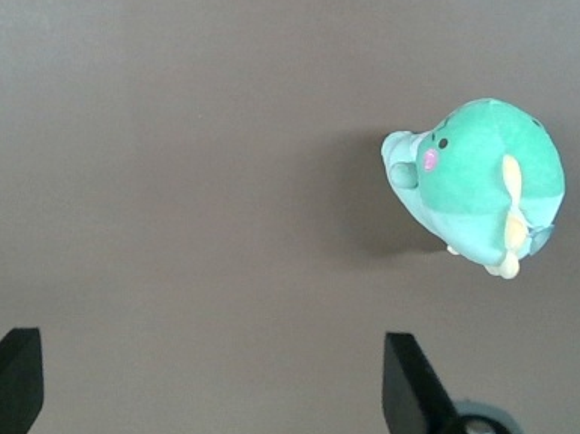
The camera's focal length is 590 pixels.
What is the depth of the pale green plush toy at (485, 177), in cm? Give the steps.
Physical span: about 10.9 cm
Edges: (437, 129), (546, 238)
Apparent span = sqrt((546 - 437)^2 + (238 - 129)^2) = 154 px
Distance from the camera = focal length * physical span / apparent span = 590 * 10.9 / 154 = 41.8 cm
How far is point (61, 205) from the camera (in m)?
0.610
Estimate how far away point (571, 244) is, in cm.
59.0
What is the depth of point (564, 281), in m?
0.594
